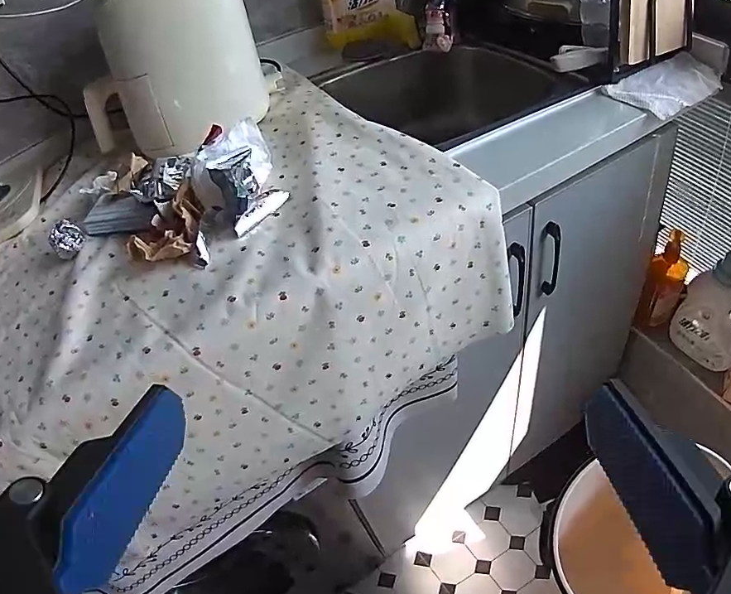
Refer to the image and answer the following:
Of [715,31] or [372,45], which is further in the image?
[372,45]

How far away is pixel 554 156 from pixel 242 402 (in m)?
0.411

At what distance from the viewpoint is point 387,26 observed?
83.1 centimetres

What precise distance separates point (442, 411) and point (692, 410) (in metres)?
0.611

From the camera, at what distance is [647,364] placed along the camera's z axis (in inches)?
38.52

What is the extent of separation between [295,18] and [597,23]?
0.536 m

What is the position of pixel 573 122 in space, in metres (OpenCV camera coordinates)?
(0.255, -0.210, 0.560)

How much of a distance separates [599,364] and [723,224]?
0.388 metres

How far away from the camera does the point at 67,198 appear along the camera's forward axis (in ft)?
2.071

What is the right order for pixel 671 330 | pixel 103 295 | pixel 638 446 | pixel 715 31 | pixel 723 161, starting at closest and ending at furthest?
pixel 638 446, pixel 103 295, pixel 715 31, pixel 723 161, pixel 671 330

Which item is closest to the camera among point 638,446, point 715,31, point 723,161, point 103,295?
point 638,446

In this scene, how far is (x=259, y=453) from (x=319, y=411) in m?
0.076

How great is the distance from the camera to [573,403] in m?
1.038

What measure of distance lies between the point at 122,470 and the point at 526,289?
618 mm

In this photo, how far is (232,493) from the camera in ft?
1.657

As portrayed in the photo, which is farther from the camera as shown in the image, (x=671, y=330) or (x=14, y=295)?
(x=671, y=330)

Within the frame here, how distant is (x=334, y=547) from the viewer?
2.836 ft

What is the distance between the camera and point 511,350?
0.729 m

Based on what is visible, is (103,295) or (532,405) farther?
(532,405)

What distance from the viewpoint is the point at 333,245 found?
18.02 inches

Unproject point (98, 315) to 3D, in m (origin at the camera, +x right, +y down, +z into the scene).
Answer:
(-0.264, 0.024, 0.457)

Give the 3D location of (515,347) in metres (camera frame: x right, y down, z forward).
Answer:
(0.221, 0.078, 0.732)

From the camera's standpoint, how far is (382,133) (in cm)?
57.2
